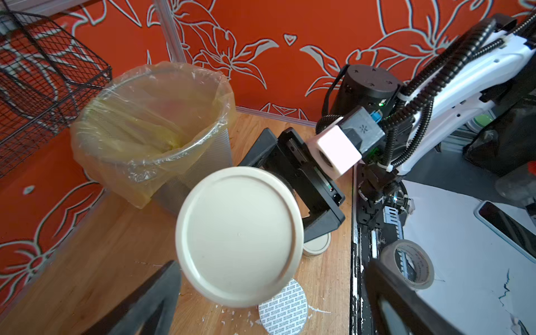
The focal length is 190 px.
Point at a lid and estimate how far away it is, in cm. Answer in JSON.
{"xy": [239, 233], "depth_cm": 11.8}
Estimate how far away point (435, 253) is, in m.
0.48
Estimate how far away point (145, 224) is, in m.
0.51
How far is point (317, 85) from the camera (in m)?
0.71
